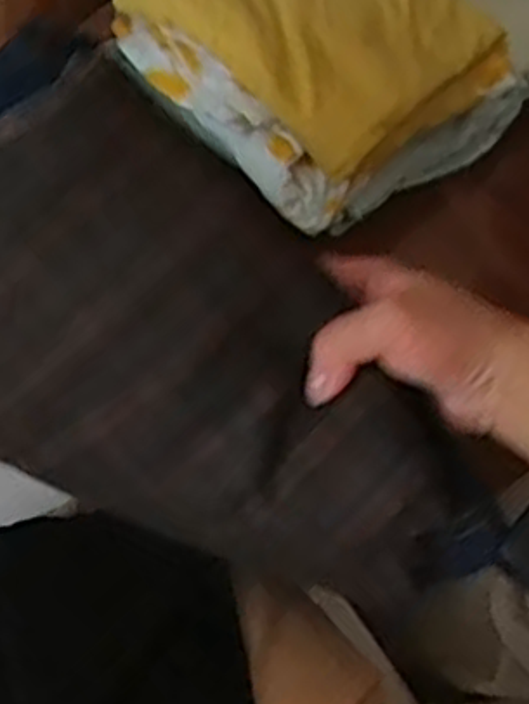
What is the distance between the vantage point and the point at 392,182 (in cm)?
73.0

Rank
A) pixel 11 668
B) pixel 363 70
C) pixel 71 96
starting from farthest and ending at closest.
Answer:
pixel 363 70 > pixel 11 668 > pixel 71 96

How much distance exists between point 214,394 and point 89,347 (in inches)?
2.10

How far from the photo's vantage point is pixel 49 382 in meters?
0.424

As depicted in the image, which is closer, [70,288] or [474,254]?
[70,288]

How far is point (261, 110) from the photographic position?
2.229ft

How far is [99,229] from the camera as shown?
384 mm

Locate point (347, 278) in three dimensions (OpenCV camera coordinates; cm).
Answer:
(3.6, -3.2, 44.6)

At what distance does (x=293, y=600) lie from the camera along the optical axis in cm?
52.3

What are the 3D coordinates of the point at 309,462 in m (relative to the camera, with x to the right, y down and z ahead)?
(0.018, 0.045, 0.423)

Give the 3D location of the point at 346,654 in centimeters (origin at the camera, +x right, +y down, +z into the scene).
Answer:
(4.0, 15.0, 52.3)

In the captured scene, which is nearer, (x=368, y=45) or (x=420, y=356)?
(x=420, y=356)

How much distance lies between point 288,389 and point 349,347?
0.097 feet

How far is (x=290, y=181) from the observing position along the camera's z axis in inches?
27.38

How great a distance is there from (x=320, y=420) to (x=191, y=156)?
0.119 m

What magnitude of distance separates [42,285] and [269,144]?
32.7 centimetres

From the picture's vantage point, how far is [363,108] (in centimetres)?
66.2

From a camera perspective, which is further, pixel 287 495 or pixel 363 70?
pixel 363 70

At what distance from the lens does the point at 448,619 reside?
0.562 meters

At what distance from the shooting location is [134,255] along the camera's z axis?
390 millimetres

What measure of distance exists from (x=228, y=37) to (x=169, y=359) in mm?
342

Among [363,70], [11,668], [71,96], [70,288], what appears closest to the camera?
[71,96]
